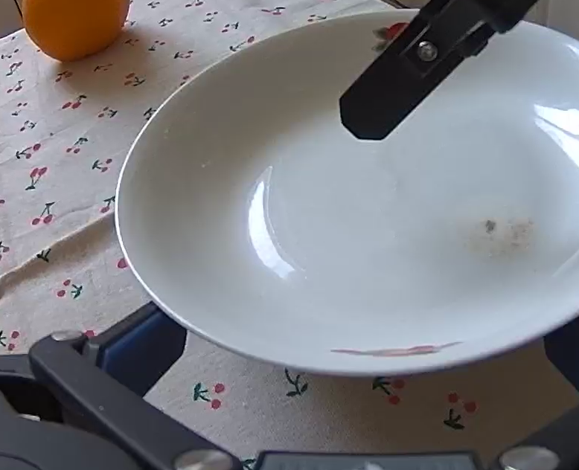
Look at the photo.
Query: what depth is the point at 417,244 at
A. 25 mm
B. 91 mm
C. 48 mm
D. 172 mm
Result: D. 172 mm
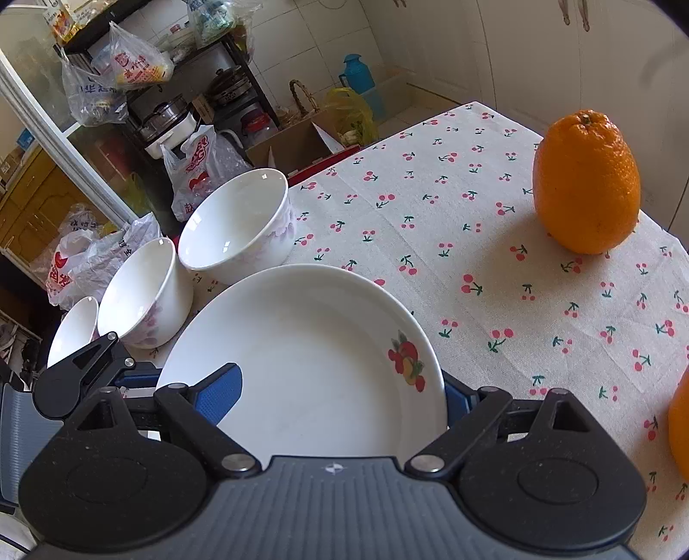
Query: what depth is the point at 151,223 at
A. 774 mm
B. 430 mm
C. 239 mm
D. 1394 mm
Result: A. 774 mm
